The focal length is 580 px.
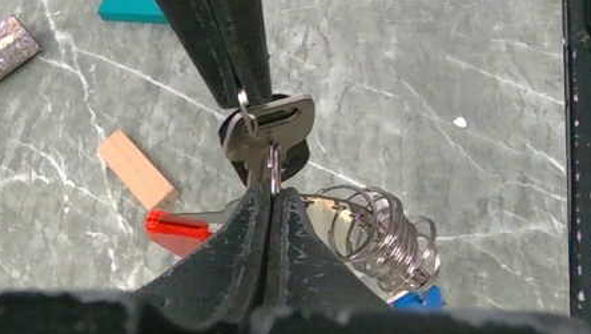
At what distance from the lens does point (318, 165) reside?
0.42m

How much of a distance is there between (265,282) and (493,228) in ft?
1.07

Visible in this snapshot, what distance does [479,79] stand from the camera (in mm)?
431

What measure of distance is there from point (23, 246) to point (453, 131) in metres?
0.33

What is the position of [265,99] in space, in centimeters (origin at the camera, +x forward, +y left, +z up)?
(12.8, 0.7, 1.5)

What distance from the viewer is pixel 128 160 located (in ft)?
1.45

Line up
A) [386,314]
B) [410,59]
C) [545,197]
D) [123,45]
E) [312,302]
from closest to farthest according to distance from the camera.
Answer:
1. [386,314]
2. [312,302]
3. [545,197]
4. [410,59]
5. [123,45]

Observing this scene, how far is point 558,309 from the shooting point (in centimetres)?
35.5

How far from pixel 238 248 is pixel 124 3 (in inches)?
18.42

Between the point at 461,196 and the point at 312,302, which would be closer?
the point at 312,302

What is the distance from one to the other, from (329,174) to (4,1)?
1.251 ft

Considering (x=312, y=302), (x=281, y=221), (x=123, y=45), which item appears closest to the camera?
(x=312, y=302)

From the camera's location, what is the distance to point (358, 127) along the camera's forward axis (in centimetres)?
43.3

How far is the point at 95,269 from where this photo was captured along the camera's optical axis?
1.386 feet

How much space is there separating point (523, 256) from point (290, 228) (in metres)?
0.30

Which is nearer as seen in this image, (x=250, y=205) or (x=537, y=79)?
(x=250, y=205)

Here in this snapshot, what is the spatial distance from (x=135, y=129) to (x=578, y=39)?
1.162 feet

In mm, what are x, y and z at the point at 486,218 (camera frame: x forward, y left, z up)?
(387, -128, -34)

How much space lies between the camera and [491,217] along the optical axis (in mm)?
387

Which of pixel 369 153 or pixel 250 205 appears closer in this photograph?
pixel 250 205

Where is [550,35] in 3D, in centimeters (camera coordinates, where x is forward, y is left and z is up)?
(43.6, -19.8, 10.2)

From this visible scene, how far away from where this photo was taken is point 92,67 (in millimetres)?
503

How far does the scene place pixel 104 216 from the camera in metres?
0.44
